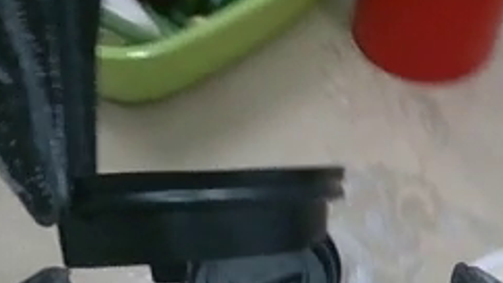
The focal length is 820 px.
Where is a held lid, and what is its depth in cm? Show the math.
Location: (200, 219)
Endpoints: (59, 230), (325, 221)
Apparent span = sqrt((325 - 59)^2 + (230 - 221)^2) = 266 px
Real span ≈ 6.9 cm
Distance = focal length * real span / apparent span = 820 * 6.9 / 266 = 21.3 cm
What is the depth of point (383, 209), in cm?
51.4
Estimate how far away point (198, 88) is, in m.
0.559
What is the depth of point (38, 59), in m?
0.190
